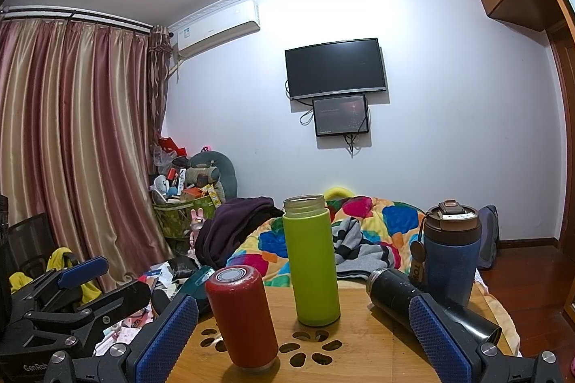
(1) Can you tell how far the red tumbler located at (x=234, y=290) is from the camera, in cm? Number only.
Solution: 22.7
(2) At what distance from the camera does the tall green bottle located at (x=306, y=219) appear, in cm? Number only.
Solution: 30.5
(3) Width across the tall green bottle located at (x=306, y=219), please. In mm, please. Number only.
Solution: 59
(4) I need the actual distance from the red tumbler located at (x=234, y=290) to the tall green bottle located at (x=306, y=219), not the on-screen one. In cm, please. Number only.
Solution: 12.6
